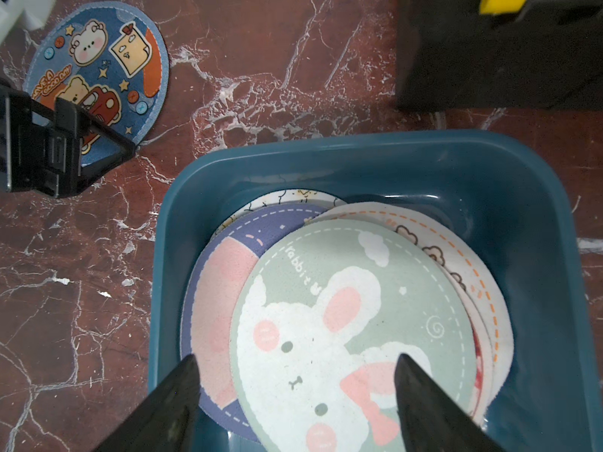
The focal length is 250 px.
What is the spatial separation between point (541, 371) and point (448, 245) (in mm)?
85

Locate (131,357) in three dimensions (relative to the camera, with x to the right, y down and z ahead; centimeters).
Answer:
(-16.5, 11.8, 24.2)

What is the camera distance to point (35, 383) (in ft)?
0.827

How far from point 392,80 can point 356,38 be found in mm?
53

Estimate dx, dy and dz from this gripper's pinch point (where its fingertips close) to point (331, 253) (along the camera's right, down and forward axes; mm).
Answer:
(26, -30, 103)

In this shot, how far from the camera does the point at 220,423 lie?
7.67 inches

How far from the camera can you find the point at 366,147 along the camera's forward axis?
15.9 cm

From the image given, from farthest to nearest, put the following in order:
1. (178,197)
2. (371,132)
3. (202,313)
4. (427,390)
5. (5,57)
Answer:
(5,57), (371,132), (202,313), (178,197), (427,390)

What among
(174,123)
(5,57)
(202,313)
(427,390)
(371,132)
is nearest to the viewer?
(427,390)

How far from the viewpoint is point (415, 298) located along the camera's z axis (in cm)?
18.7

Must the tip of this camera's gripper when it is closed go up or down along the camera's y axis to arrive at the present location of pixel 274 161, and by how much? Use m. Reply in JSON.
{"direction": "up", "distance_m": 0.091}

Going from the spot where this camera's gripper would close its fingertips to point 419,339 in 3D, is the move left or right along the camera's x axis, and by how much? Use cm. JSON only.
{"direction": "right", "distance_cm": 8.6}

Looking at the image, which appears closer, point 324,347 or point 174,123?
point 324,347

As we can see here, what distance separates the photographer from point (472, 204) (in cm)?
19.8

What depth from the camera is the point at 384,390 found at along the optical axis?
18.4 centimetres

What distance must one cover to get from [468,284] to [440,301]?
0.085 feet

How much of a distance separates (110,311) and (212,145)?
0.606 ft

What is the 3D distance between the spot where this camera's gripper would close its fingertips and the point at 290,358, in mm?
107

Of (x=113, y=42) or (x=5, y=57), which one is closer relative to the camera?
(x=113, y=42)

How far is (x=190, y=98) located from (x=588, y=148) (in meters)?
0.355

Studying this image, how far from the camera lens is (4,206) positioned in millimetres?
275

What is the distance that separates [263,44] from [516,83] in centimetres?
21.6

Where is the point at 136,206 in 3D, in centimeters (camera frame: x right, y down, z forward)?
(-16.9, -1.9, 25.5)

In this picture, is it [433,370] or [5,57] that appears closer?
[433,370]

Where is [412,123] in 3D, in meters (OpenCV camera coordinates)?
(0.099, -0.086, 0.229)

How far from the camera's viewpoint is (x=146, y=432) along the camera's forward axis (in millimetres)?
64

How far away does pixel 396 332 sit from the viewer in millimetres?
185
